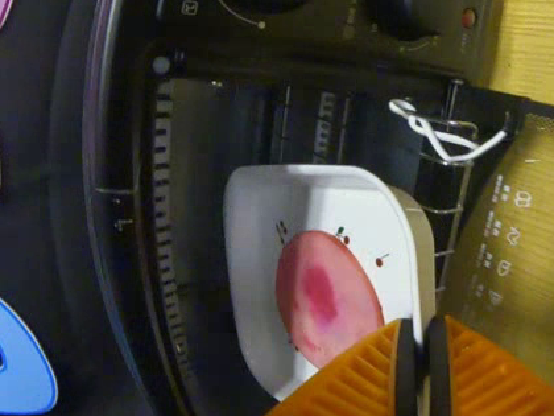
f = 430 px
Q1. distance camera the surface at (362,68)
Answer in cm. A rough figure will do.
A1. Close to 16 centimeters.

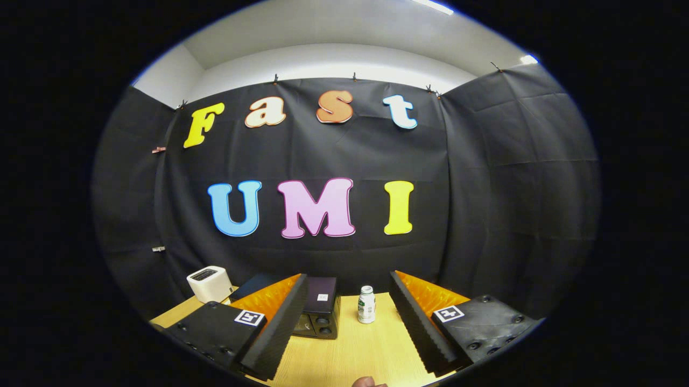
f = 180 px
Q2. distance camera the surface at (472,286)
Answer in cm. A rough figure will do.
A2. Close to 72 centimeters.

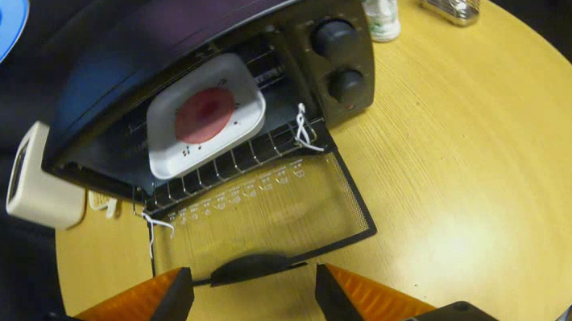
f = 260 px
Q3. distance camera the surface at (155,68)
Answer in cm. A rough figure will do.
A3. Close to 16 centimeters.

